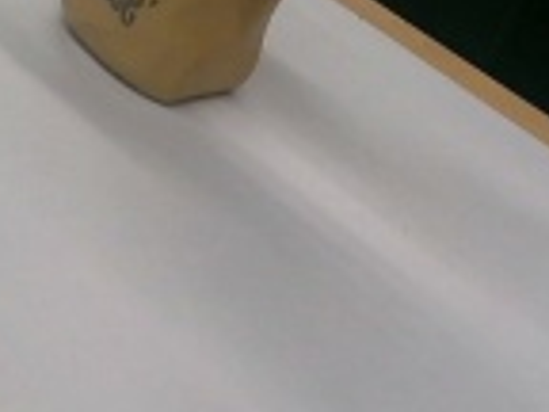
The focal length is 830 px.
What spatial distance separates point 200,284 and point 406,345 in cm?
6.9

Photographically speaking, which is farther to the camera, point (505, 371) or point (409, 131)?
point (409, 131)

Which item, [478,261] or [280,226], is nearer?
[280,226]

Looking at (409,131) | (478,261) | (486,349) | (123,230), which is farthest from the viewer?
(409,131)

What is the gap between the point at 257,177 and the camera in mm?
311

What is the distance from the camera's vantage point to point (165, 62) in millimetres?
312

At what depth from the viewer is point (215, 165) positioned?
307 millimetres

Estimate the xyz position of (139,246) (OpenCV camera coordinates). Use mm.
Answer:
(-42, 12, 255)

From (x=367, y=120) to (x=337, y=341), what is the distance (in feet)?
0.503

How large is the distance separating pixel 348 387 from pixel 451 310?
0.213 feet

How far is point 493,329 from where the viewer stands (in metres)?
0.291

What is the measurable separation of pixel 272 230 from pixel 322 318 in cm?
4.0

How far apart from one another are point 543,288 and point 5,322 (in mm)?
208

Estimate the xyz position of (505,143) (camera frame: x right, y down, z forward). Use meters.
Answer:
(0.118, -0.032, 0.425)

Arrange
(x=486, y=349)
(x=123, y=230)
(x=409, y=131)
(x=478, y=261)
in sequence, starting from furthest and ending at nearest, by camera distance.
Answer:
1. (x=409, y=131)
2. (x=478, y=261)
3. (x=486, y=349)
4. (x=123, y=230)

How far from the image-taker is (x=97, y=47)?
0.326 metres

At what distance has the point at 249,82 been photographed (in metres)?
0.372

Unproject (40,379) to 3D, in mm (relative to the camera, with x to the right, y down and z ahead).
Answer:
(-57, 42, 204)

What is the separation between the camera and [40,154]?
272 millimetres

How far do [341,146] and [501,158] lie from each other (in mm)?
98

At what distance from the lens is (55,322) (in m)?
0.220

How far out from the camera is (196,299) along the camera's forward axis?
24.7 cm

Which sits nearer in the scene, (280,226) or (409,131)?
(280,226)
